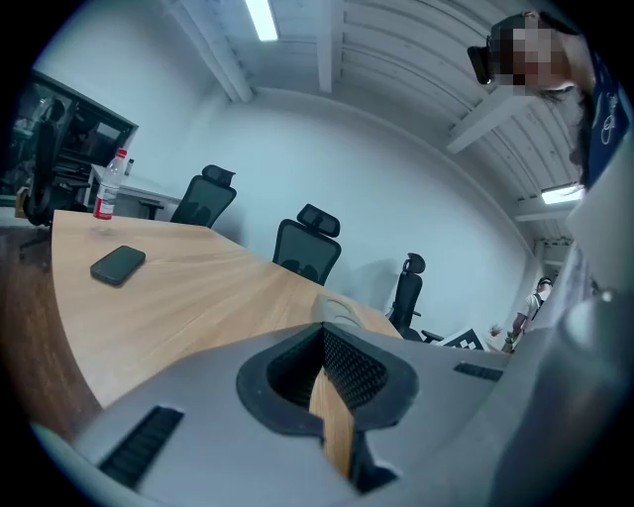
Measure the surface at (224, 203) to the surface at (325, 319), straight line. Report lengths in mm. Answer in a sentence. The distance of the surface at (224, 203) from the surface at (325, 319) is about 1295 mm.
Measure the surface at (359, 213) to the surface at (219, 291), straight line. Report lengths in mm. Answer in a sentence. The distance of the surface at (359, 213) from the surface at (219, 291) is about 1468 mm.
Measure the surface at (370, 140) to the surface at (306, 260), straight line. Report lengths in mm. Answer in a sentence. The distance of the surface at (370, 140) from the surface at (306, 260) is about 1579 mm.
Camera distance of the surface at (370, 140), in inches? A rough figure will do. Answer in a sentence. Relative to the camera, the surface at (370, 140) sits at a depth of 57 in.
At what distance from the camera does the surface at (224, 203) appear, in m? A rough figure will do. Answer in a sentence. In this image, the depth of the surface at (224, 203) is roughly 1.13 m.
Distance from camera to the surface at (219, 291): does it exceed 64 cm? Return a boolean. False
